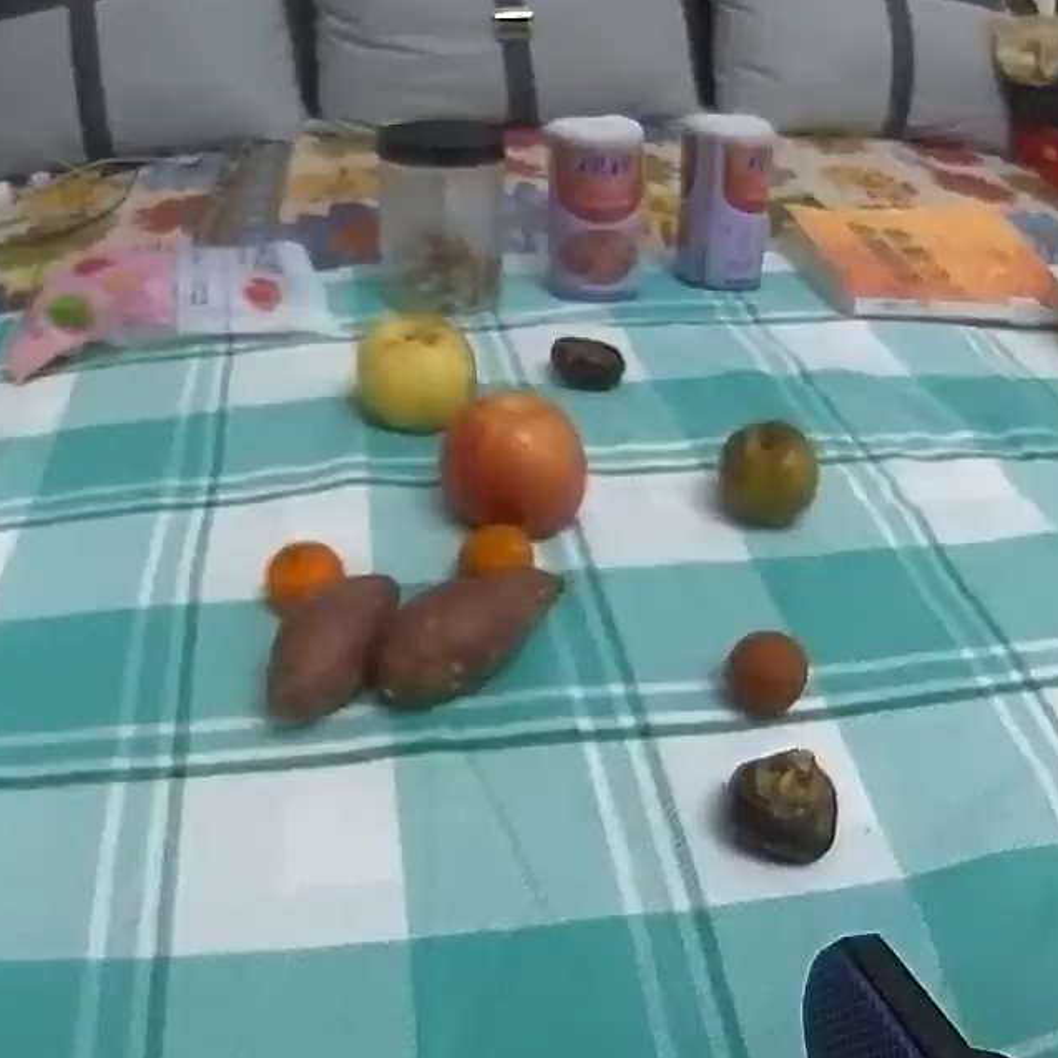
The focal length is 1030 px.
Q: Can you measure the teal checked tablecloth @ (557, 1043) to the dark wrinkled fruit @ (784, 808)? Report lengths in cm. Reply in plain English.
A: The straight-line distance between the teal checked tablecloth @ (557, 1043) and the dark wrinkled fruit @ (784, 808) is 10.6 centimetres.
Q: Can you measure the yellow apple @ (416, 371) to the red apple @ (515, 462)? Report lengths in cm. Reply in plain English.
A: The straight-line distance between the yellow apple @ (416, 371) and the red apple @ (515, 462) is 11.0 centimetres.
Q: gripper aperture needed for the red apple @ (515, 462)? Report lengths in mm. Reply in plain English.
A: The red apple @ (515, 462) is approximately 64 millimetres in width.
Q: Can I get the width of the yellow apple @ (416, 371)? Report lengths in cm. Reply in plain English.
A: From the image, the width of the yellow apple @ (416, 371) is estimated at 6.5 centimetres.
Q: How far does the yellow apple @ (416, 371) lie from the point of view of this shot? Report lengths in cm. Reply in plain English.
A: The distance between the lens and the yellow apple @ (416, 371) is 51.7 centimetres.
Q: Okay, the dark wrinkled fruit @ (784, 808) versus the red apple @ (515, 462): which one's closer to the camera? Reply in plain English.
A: For the dark wrinkled fruit @ (784, 808) versus the red apple @ (515, 462), closer to the camera is the dark wrinkled fruit.
